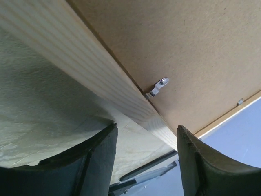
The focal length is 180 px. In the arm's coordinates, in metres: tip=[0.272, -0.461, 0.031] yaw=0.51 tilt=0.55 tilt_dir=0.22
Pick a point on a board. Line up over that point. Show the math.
Board: pixel (225, 49)
Where the gripper would land: (147, 128)
Gap right in the picture ~ 0.064 m
Gap up in the picture ~ 0.056 m
Picture right, in the arm's axes = (cos(yaw), sin(yaw)) = (cos(0.51), sin(0.51)) = (0.873, 0.488)
Picture up, in the arm's axes = (-sin(yaw), cos(yaw)) = (-0.488, 0.873)
Move = gap right * picture right + gap up * picture up = 0.064 * (0.873, 0.488) + 0.056 * (-0.488, 0.873) = (0.029, 0.080) m
New position = tip + move = (0.272, -0.461) + (0.029, 0.080) = (0.301, -0.381) m
Length of the move = sqrt(0.029**2 + 0.080**2) = 0.085 m
Lined up to begin with (within 0.02 m)? 0.085 >= 0.02, so no
